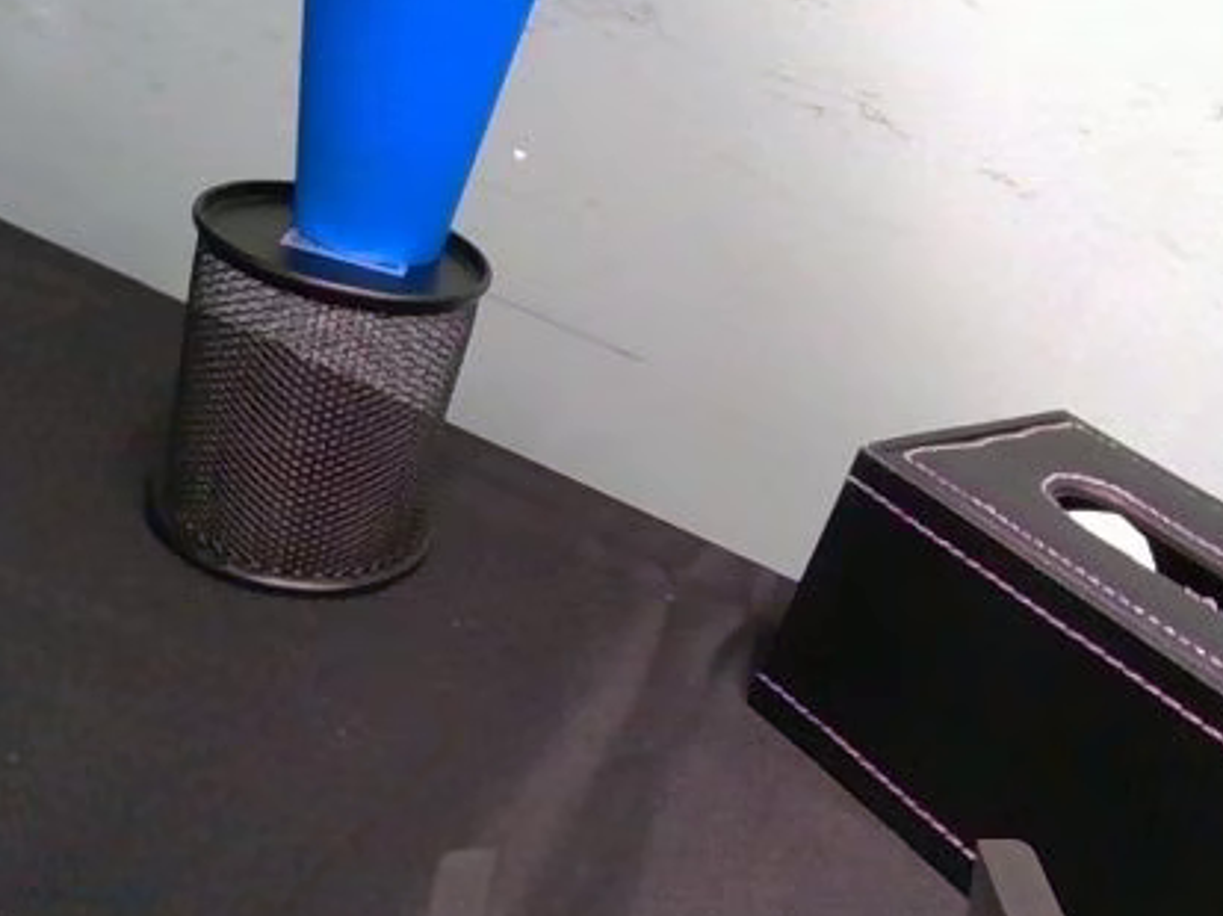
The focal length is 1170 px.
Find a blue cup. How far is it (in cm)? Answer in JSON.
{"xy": [412, 22], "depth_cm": 29.2}
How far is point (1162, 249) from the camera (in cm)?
58.8
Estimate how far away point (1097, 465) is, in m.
0.38
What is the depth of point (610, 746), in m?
0.33
